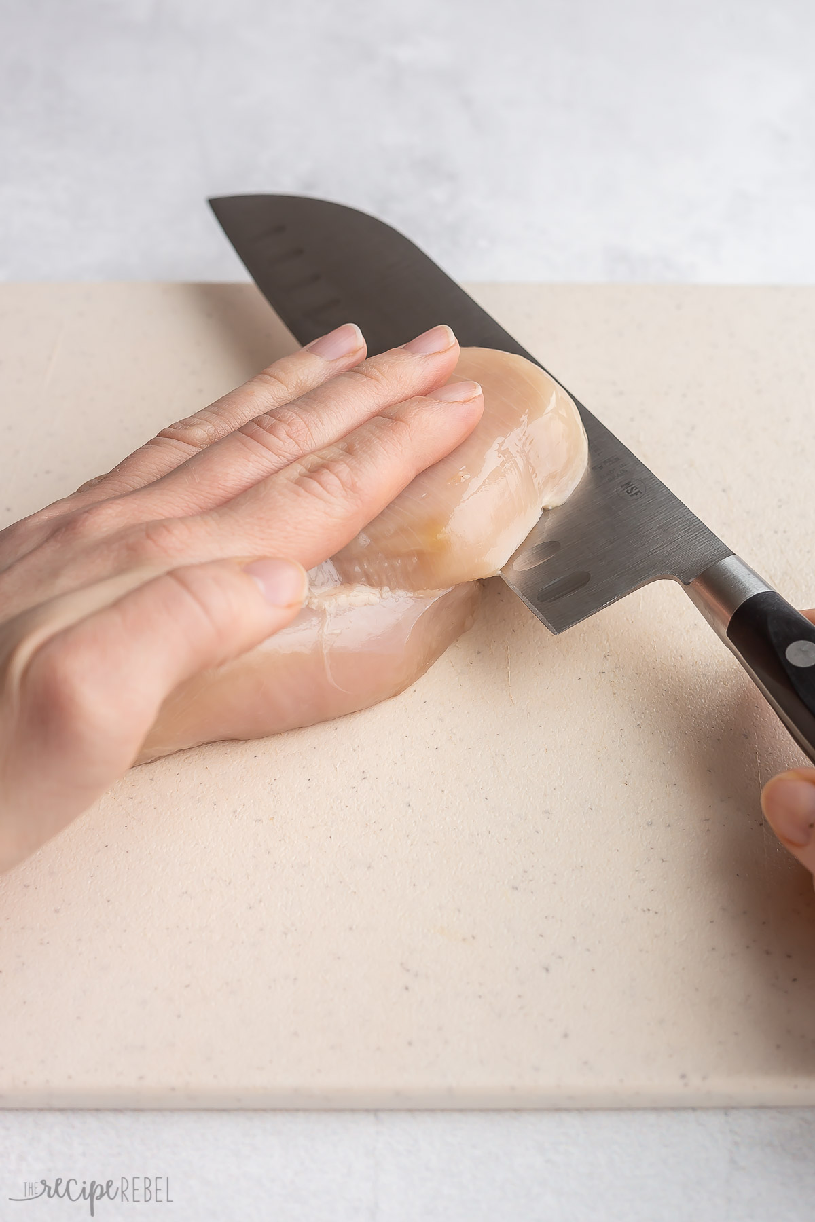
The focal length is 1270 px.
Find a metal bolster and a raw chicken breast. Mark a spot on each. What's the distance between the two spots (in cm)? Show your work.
Metal bolster: at (725, 590), depth ≈ 33.8 cm
Raw chicken breast: at (400, 572), depth ≈ 34.7 cm
Offset across the image ≈ 8.7 cm
Depth offset = 34.7 - 33.8 = 0.9 cm
Total distance = √(offset across the image² + depth offset²) = √(8.7² + 0.9²) = 8.7 cm
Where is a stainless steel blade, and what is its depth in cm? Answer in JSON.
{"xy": [405, 305], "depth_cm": 42.4}
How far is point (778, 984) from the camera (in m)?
0.32
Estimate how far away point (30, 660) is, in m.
0.28
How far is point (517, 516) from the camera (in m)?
0.36
